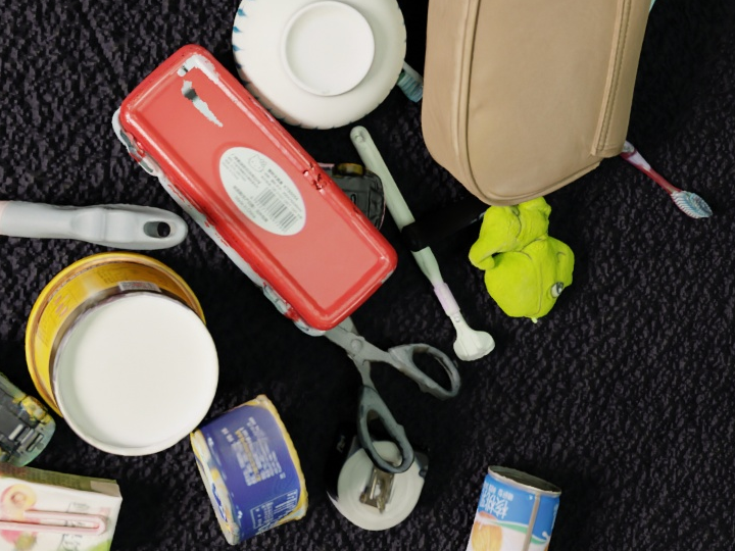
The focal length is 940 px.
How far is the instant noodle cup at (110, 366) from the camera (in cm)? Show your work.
Edges: (121, 252), (123, 456)
Real span: about 12.5 cm
Span in pixels = sqrt((123 - 121)^2 + (456 - 252)^2) = 204 px
Depth = focal length * real span / span in pixels = 940 * 12.5 / 204 = 57.6 cm
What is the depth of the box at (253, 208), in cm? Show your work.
Edges: (145, 78), (361, 305)
Real span: about 20.3 cm
Span in pixels = sqrt((361 - 145)^2 + (305 - 78)^2) = 313 px
Depth = focal length * real span / span in pixels = 940 * 20.3 / 313 = 61.0 cm
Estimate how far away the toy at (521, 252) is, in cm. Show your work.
Edges: (536, 198), (536, 321)
Real span: about 8.9 cm
Span in pixels = 321 - 198 = 123 px
Depth = focal length * real span / span in pixels = 940 * 8.9 / 123 = 68.0 cm
